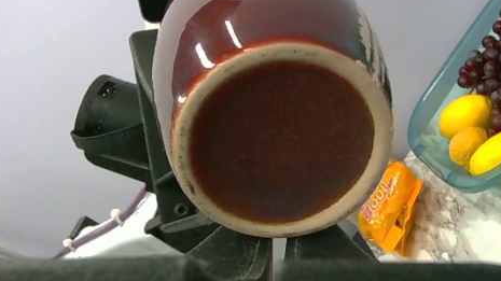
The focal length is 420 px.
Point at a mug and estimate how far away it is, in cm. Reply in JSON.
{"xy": [273, 88], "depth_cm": 7.8}
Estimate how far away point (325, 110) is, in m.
0.081
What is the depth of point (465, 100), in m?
0.618
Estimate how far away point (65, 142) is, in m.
0.677
